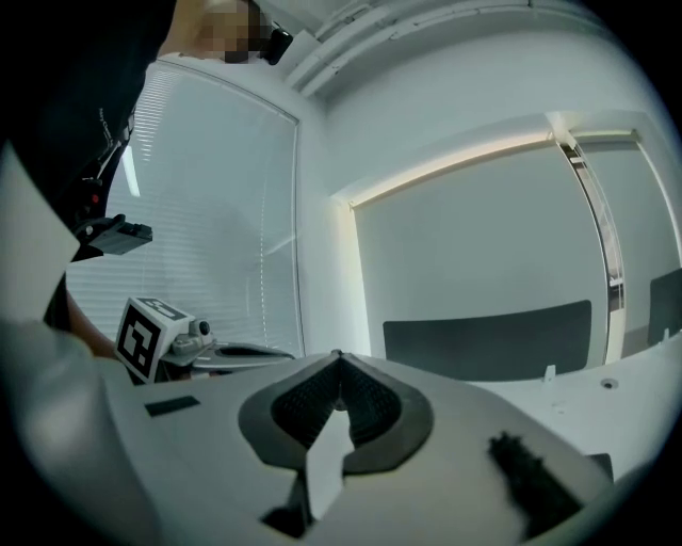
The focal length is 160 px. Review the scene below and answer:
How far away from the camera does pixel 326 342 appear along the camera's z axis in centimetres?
74.3

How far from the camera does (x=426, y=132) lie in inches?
23.73

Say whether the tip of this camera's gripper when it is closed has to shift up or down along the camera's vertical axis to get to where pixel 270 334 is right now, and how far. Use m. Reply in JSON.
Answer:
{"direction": "down", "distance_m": 0.191}

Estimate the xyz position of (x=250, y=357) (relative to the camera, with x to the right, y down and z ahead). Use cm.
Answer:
(-9.4, 8.8, 14.1)

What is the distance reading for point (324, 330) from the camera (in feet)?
2.460

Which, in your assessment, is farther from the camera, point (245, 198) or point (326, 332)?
point (326, 332)

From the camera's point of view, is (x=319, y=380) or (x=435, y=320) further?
(x=435, y=320)

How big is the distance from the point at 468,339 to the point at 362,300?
0.602 meters

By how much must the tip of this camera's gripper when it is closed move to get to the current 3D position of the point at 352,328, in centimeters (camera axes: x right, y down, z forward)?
(6.0, 26.7, 77.2)

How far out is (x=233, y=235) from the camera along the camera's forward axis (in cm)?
54.0

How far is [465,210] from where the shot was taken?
24.70 inches

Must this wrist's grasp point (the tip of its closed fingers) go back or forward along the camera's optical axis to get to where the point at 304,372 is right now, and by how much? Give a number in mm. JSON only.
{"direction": "back", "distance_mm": 30}

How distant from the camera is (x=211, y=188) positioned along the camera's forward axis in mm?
483

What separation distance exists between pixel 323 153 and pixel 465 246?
1081 millimetres

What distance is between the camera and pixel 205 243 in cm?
45.7

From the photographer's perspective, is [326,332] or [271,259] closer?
[271,259]

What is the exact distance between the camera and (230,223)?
53.4cm

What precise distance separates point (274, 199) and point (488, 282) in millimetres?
1042

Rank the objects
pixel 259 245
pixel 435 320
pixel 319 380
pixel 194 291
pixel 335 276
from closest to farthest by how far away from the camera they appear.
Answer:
pixel 319 380 < pixel 194 291 < pixel 435 320 < pixel 259 245 < pixel 335 276

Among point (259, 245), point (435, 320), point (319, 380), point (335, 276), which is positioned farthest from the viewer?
point (335, 276)

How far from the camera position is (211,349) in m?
0.144

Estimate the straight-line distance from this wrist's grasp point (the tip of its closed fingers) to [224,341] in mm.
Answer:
555

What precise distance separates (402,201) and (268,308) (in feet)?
2.843

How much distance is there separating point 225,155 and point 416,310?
46.20 inches

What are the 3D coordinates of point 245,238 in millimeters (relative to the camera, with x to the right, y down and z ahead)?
(-384, -135, 574)

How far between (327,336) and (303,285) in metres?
0.280

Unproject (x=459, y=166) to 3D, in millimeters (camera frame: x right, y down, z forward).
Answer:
(599, -541, 628)
